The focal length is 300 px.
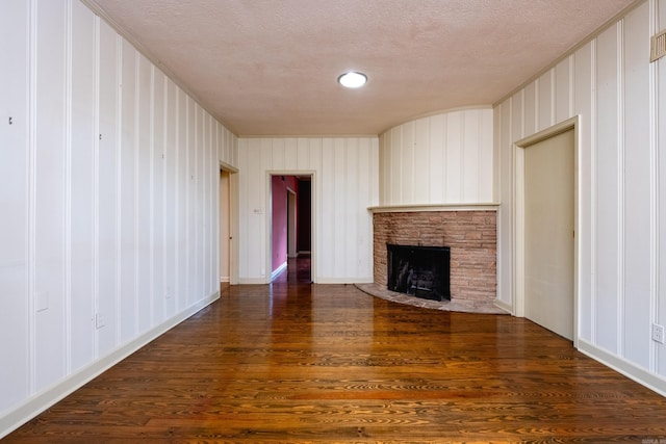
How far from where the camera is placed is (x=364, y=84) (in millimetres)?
3279

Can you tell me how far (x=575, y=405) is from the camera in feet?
5.94

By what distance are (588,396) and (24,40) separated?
396cm

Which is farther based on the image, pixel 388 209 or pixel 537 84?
pixel 388 209

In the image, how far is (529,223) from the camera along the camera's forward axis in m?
3.37

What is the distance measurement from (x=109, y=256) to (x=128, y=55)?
166cm

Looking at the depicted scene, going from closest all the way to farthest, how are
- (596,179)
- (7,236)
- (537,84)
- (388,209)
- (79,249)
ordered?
(7,236)
(79,249)
(596,179)
(537,84)
(388,209)

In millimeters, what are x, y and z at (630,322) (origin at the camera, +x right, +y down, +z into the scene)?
(2119, 720, 2115)

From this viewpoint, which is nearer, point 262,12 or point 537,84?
point 262,12

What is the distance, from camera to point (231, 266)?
536cm

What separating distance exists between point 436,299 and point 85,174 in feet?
13.3

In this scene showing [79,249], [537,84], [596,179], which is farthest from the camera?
[537,84]

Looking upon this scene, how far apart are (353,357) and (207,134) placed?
11.1 ft

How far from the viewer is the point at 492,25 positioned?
7.43 ft

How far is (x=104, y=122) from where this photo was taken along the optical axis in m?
2.22

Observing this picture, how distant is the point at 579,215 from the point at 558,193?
462mm

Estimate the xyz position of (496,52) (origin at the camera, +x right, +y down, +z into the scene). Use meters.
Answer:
(1.46, -1.52, 2.65)

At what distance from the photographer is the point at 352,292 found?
15.4ft

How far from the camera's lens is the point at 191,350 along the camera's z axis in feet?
8.45

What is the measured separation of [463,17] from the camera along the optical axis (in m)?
2.17

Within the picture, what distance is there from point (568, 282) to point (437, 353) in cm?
149

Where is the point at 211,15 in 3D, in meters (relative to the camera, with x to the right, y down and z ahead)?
(-0.88, -1.50, 2.15)

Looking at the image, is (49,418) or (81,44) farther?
(81,44)
